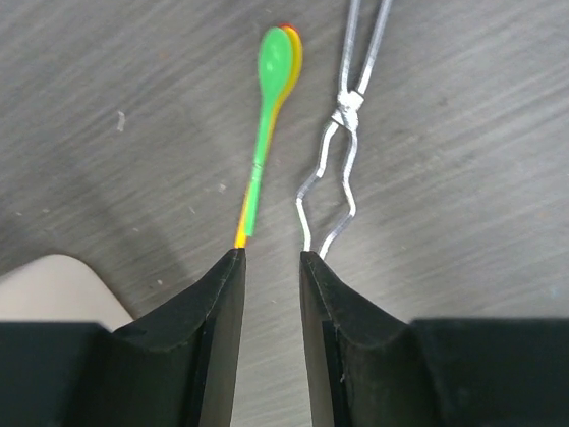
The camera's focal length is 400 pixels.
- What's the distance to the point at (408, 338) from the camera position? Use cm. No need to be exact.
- It's 4 cm away.
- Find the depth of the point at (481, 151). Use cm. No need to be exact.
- 22 cm, roughly.
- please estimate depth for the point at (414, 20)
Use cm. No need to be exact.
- 20 cm from the camera.
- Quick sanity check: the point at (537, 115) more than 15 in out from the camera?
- No.
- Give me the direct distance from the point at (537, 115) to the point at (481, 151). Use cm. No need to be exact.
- The distance is about 3 cm.
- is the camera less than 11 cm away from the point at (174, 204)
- No.
